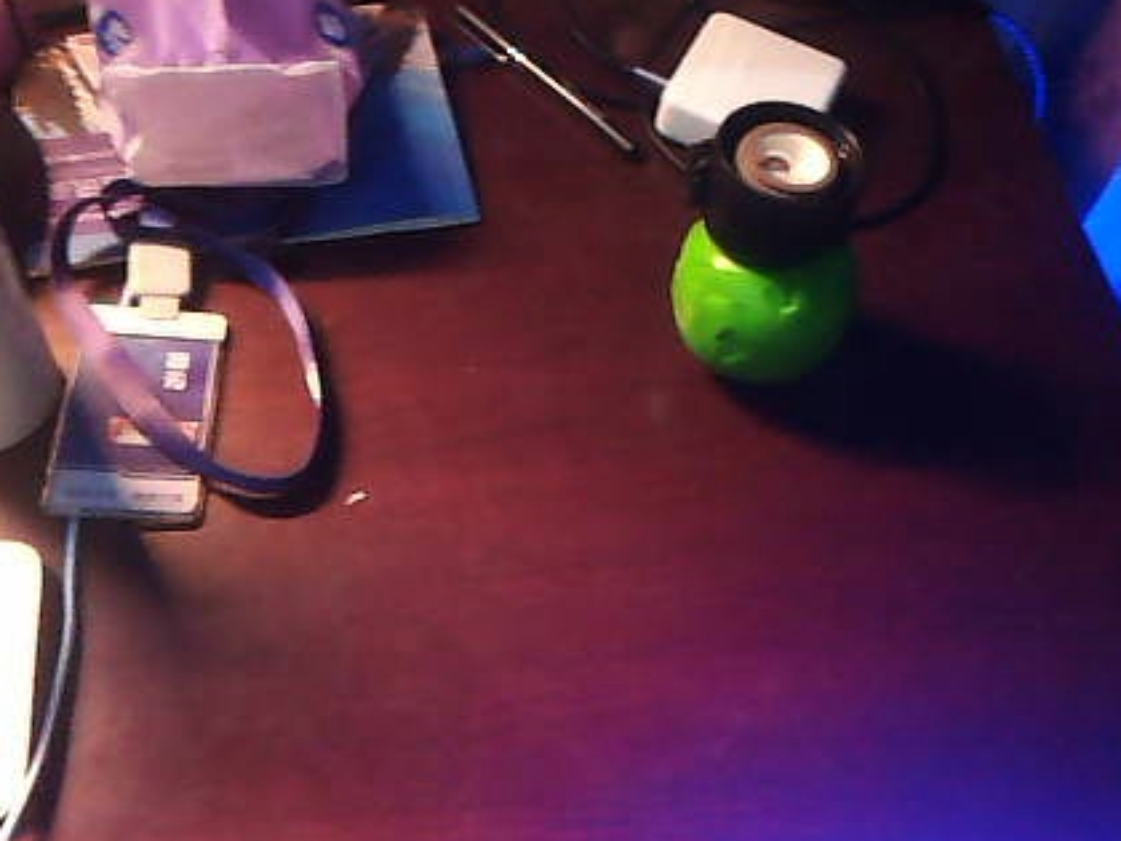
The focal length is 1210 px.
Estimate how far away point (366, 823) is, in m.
0.437
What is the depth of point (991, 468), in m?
0.546
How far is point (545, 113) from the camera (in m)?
0.646
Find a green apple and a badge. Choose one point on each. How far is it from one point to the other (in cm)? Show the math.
Green apple: at (764, 300), depth: about 50.2 cm
Badge: at (142, 407), depth: about 51.1 cm
Difference in the image plane: about 26.4 cm
Depth difference = 51.1 - 50.2 = 0.9 cm
Distance = sqrt(difference in the image plane^2 + depth difference^2) = sqrt(26.4^2 + 0.9^2) = 26.4 cm
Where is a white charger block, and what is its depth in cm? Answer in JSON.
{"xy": [748, 73], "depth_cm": 63.2}
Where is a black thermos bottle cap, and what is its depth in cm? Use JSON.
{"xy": [786, 180], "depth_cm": 47.8}
